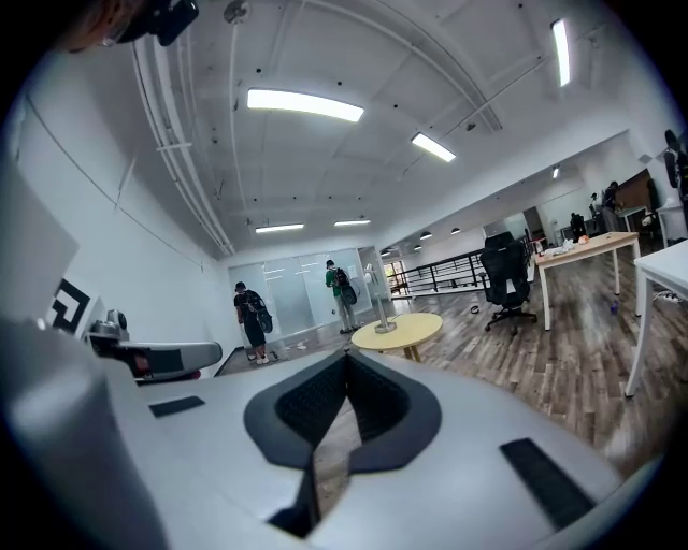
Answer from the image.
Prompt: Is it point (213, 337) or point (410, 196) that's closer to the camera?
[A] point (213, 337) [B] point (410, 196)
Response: [A] point (213, 337)

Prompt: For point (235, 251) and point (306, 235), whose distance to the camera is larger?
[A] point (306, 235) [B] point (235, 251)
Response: [A] point (306, 235)

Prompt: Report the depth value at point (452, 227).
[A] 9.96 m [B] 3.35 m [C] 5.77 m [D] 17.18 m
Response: [C] 5.77 m

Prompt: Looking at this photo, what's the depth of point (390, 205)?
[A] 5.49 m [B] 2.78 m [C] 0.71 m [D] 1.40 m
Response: [A] 5.49 m

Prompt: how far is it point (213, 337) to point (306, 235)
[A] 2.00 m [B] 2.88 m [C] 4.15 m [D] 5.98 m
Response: [C] 4.15 m

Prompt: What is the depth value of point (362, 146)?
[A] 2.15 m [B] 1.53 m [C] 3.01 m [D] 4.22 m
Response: [C] 3.01 m

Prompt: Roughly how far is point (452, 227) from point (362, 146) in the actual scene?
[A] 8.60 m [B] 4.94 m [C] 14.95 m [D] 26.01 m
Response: [B] 4.94 m

